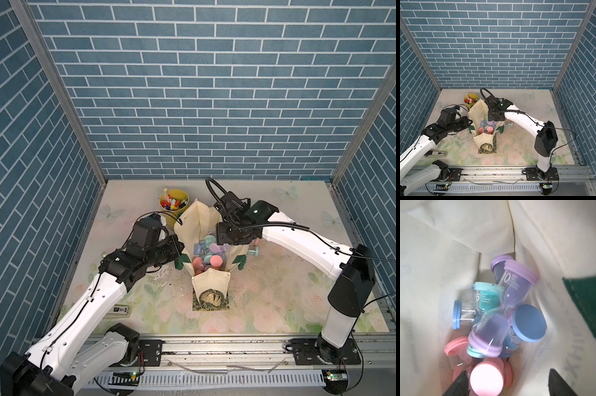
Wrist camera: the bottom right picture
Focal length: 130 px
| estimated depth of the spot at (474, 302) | 8.4 in |
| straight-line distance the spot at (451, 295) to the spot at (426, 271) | 2.0 in |
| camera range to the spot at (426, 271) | 7.3 in |
